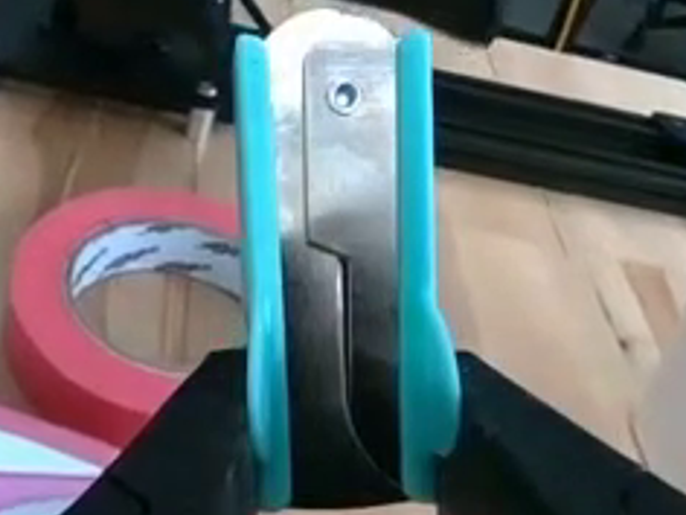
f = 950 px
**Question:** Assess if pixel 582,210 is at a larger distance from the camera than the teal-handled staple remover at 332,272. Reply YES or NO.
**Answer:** YES

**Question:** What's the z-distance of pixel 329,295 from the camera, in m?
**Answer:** 0.106m

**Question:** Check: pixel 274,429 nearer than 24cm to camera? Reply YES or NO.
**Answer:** YES

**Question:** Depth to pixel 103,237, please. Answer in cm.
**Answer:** 34.9cm

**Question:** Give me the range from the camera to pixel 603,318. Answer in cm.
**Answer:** 44.3cm

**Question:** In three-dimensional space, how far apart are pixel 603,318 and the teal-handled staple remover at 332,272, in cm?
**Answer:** 35.8cm

